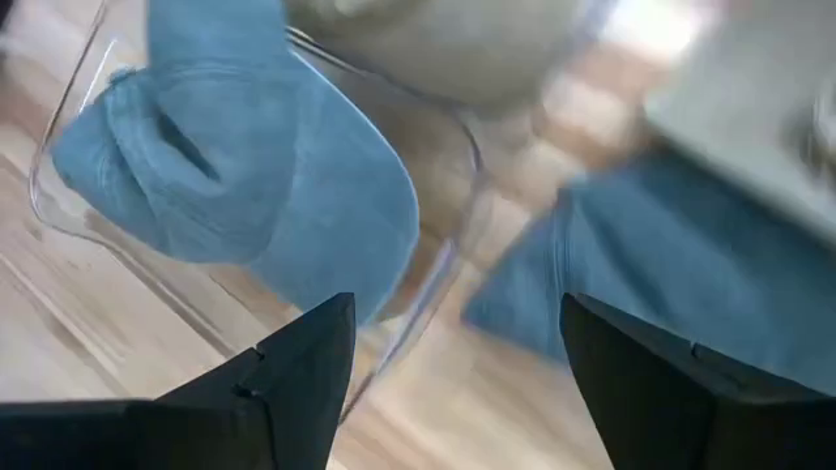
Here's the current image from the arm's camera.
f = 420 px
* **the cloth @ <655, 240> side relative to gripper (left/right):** right
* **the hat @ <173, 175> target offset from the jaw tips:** 14.3 centimetres to the left, 0.7 centimetres up, 12.4 centimetres forward
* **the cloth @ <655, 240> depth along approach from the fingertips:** 7.7 centimetres
